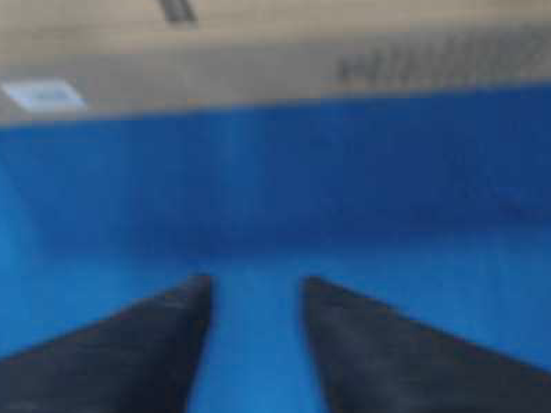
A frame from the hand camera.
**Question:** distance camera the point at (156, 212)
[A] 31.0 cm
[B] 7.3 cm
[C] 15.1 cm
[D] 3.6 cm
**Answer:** [A]

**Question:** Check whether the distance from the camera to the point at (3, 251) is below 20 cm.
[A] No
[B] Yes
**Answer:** [A]

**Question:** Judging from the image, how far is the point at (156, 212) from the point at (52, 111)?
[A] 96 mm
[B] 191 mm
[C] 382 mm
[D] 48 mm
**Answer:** [D]

